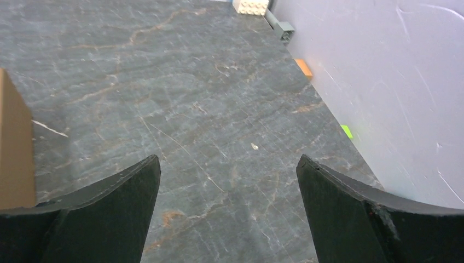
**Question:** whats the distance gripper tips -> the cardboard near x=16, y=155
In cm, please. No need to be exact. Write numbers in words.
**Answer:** seventeen centimetres

